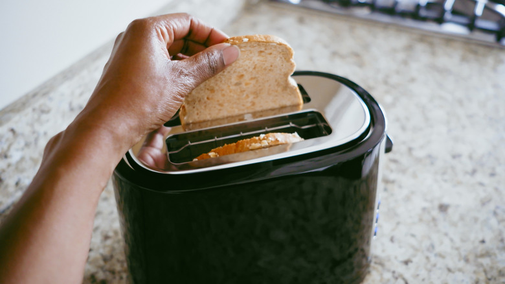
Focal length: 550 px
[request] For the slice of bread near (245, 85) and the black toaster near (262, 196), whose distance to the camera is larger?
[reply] slice of bread
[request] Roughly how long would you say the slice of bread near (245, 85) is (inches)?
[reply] 4.8
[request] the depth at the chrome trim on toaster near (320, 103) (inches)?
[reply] 21.2
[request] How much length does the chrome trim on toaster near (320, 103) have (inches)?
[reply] 8.7
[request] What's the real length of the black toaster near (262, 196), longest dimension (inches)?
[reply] 9.4
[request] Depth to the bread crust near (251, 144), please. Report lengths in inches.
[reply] 18.9
